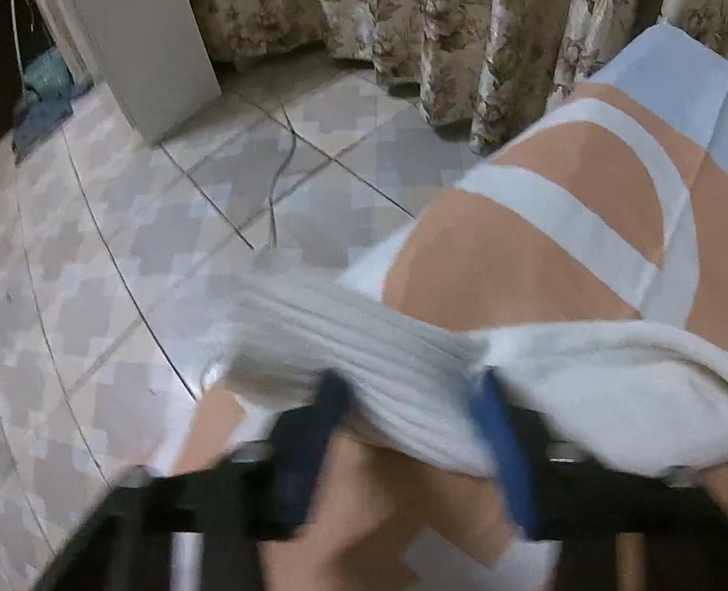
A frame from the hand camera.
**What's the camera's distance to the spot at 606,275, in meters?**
Its depth is about 0.146 meters.

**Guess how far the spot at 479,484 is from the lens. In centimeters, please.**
Maybe 11.8 centimeters.

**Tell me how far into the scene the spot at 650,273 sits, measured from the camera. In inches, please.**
Estimated at 5.7 inches.

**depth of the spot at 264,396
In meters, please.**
About 0.127 meters.

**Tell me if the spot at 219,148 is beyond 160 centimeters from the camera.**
No

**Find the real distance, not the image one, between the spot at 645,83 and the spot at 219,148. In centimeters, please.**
About 113.3 centimeters apart.

